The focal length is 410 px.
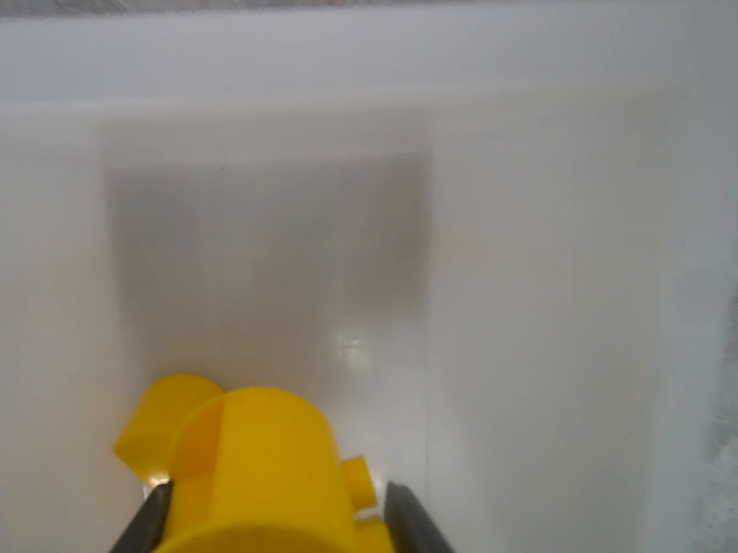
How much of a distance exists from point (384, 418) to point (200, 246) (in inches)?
3.24

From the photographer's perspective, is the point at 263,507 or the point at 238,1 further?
the point at 238,1

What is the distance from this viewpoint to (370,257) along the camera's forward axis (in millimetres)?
133

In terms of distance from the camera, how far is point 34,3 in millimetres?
99

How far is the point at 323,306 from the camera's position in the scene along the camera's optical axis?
13.3cm

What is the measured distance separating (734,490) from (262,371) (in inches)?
7.10

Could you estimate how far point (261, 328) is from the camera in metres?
0.129

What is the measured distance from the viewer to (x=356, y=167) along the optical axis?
0.417 ft

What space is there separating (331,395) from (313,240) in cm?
5.0

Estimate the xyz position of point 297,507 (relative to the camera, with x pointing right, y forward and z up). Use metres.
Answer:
(-0.011, 0.060, -0.032)

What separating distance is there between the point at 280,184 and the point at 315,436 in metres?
0.072

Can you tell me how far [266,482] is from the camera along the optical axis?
0.205ft

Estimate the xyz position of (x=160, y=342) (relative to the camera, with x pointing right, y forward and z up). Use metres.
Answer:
(-0.067, 0.122, -0.020)

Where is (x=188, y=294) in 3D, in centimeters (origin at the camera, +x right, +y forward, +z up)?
(-5.7, 12.1, -0.5)

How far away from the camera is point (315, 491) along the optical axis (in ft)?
0.214

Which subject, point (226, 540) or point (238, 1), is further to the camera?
point (238, 1)

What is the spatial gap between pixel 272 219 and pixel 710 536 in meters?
0.200

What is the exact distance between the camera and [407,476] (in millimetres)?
152

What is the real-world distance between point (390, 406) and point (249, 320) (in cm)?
5.6

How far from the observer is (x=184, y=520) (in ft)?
0.218
